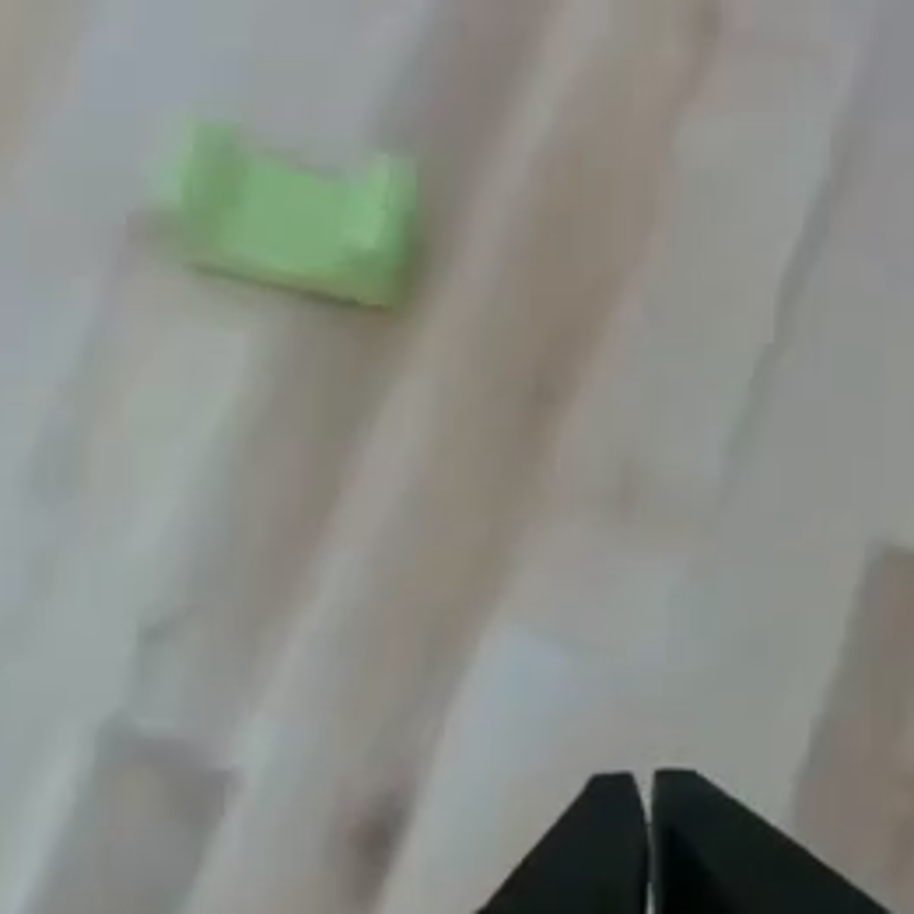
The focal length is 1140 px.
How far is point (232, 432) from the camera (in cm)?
30.1
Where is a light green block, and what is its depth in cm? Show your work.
Location: (299, 229)
Endpoints: (161, 186), (415, 237)
Apparent span = sqrt((415 - 161)^2 + (237 - 186)^2) = 259 px
Actual span: about 7.3 cm
Depth = focal length * actual span / apparent span = 1140 * 7.3 / 259 = 32.1 cm
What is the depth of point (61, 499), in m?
0.30
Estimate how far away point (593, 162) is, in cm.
32.1
